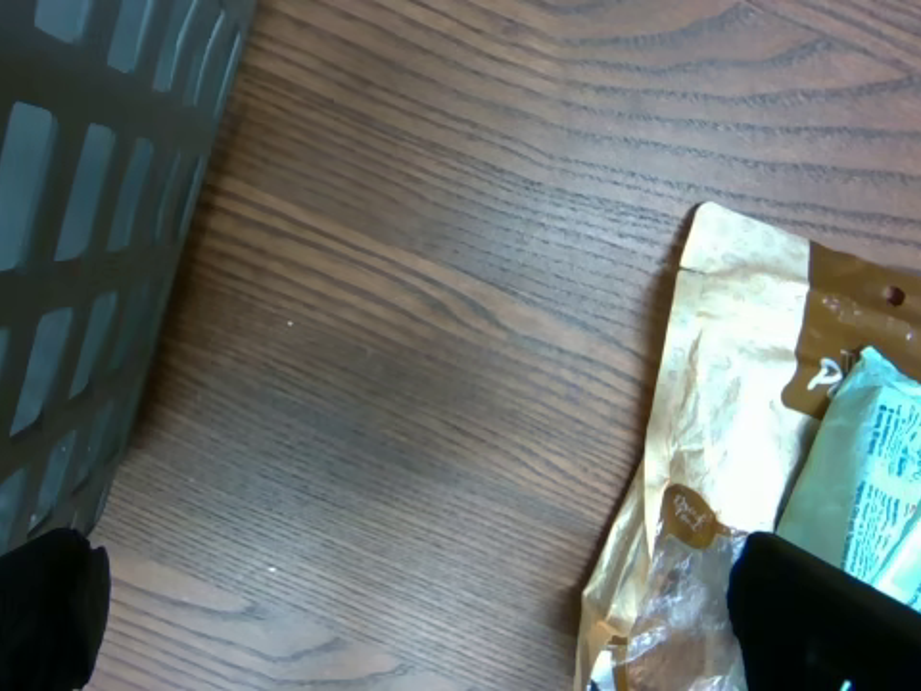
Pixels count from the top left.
**Question:** how much distance between gripper fingers and the teal packet
In centimeters, please. Return JSON.
**Answer:** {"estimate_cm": 18.6}

